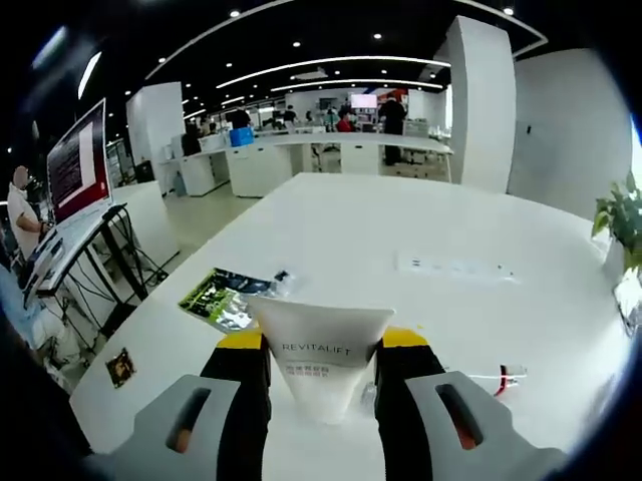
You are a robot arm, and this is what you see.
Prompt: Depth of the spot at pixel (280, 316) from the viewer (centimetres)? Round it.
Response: I'd say 9 cm.

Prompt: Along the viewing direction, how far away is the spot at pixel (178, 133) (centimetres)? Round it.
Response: The spot at pixel (178, 133) sits about 327 cm away.

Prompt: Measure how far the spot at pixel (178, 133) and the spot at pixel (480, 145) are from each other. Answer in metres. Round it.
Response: They're about 5.15 m apart.

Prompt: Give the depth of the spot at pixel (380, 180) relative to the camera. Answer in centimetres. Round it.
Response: I'd say 81 cm.

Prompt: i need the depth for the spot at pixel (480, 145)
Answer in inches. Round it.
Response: 69 in or so.

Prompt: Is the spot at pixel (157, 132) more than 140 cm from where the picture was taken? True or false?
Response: True

